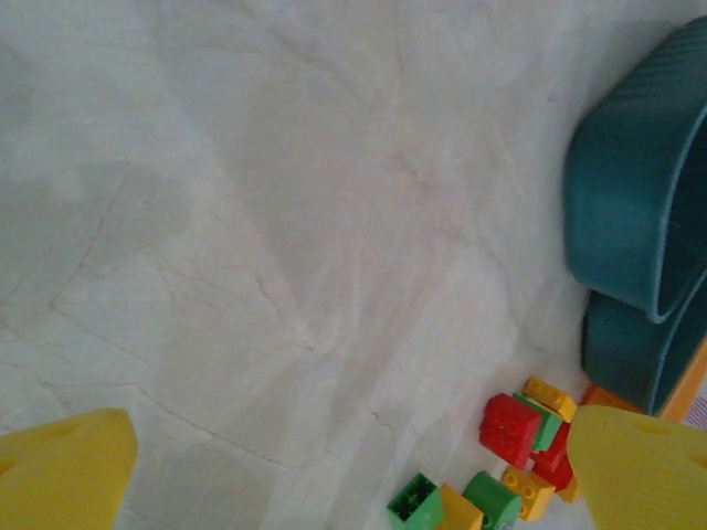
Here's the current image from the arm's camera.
The surface at (172, 390) is how far from the surface at (223, 19) (centimetres)? Return JSON.
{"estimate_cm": 12.0}
How far does the camera sit from the surface at (547, 20) (centimetres)? Return JSON.
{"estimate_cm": 22.8}
Depth estimate for the surface at (602, 267), please. Report lengths in centimetres. Return JSON.
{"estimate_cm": 29.7}
What's the length of the vector from the surface at (206, 61) to the surface at (547, 20) (centimetres)? Return JSON.
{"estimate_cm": 19.3}
